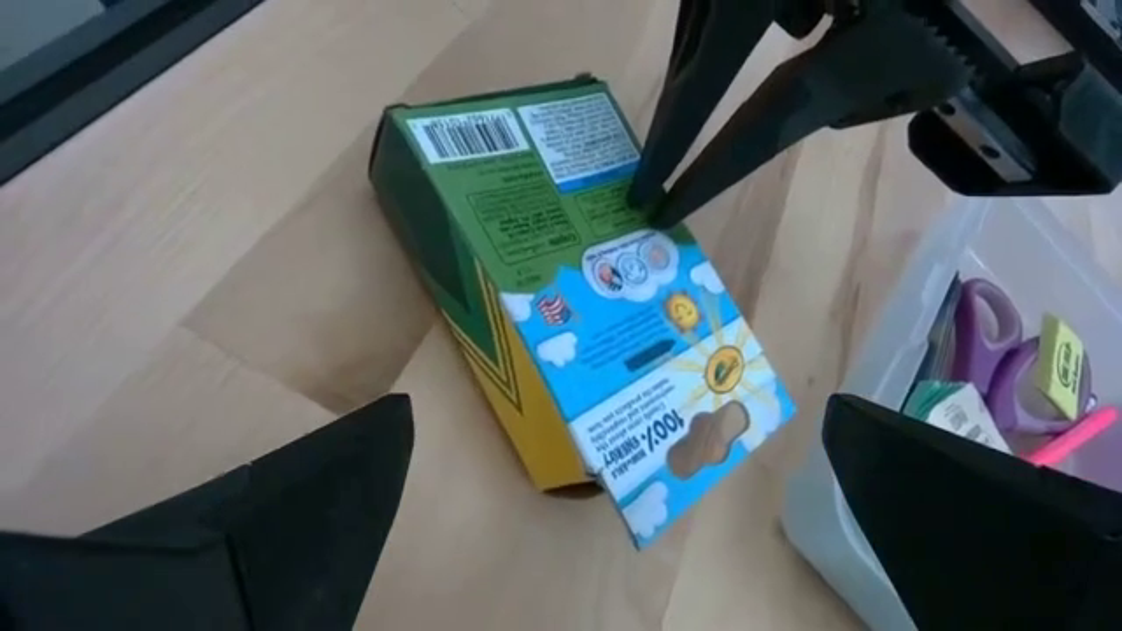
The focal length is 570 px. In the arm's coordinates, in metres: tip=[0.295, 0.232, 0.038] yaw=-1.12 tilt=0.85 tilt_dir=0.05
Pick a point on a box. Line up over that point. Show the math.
Box: pixel (637, 395)
Going straight down, the gripper lands at: (570, 436)
Error right in the image ≈ 0.017 m
Error up in the image ≈ 0.011 m
Image right, in the arm's axes = (cos(yaw), sin(yaw)) = (cos(-1.12), sin(-1.12)) = (0.436, -0.900)
Image up, in the arm's axes = (-sin(yaw), cos(yaw)) = (0.900, 0.436)
Move = error right × image right + error up × image up = 0.017 × (0.436, -0.900) + 0.011 × (0.900, 0.436) = (0.017, -0.011) m
Target = tip + move = (0.295, 0.232) + (0.017, -0.011) = (0.312, 0.221) m
Length of the move = √(0.017² + (-0.011)²) = 0.02025 m
Already lined up (within 0.02 m)? 0.02025 ≥ 0.02, so no
